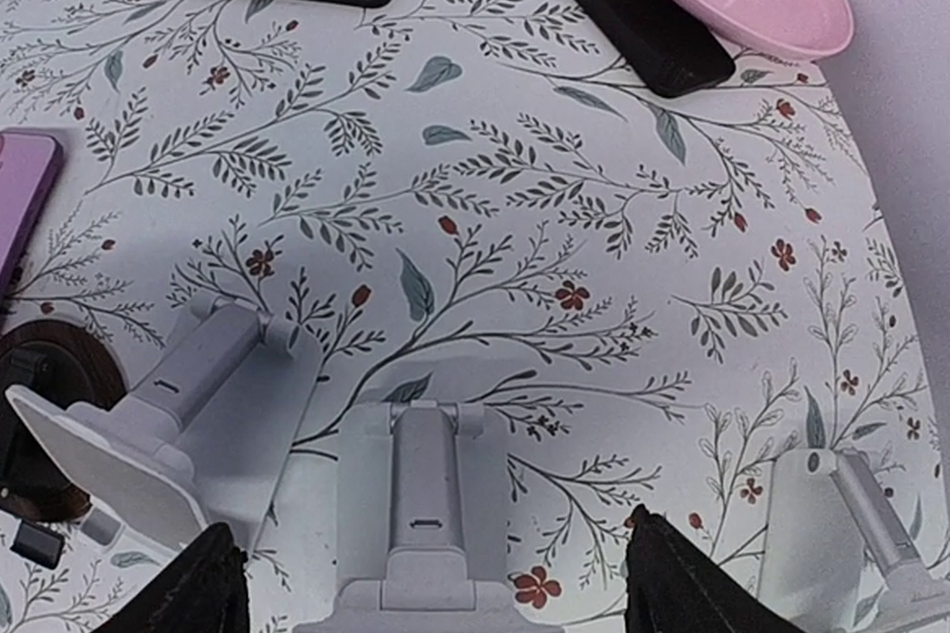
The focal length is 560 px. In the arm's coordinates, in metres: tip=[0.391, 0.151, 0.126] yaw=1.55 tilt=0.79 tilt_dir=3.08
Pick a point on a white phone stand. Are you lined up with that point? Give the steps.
White phone stand: at (142, 459)
Where the gripper would land if it went straight down: (427, 524)
Gap right in the picture ~ -0.068 m
Gap up in the picture ~ 0.016 m
Picture right, in the arm's axes = (cos(yaw), sin(yaw)) = (cos(1.55), sin(1.55)) = (0.021, 1.000)
Picture up, in the arm's axes = (-sin(yaw), cos(yaw)) = (-1.000, 0.021)
Move = gap right * picture right + gap up * picture up = -0.068 * (0.021, 1.000) + 0.016 * (-1.000, 0.021) = (-0.017, -0.068) m
Target = tip + move = (0.391, 0.151) + (-0.017, -0.068) = (0.374, 0.083) m
Length of the move = sqrt((-0.017)**2 + (-0.068)**2) = 0.070 m
Lined up (within 0.02 m)? 0.070 >= 0.02, so no
